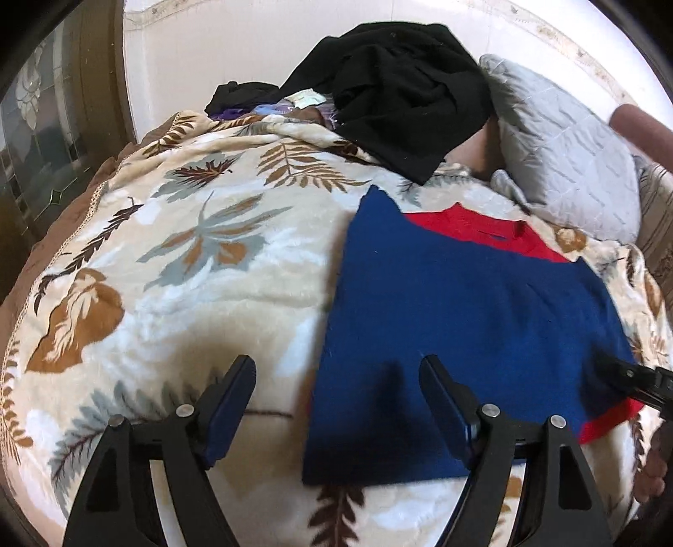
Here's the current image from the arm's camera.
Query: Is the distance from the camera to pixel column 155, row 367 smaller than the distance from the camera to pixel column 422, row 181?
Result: Yes
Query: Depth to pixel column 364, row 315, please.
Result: Around 0.161 m
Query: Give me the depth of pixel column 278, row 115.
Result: Around 0.404 m
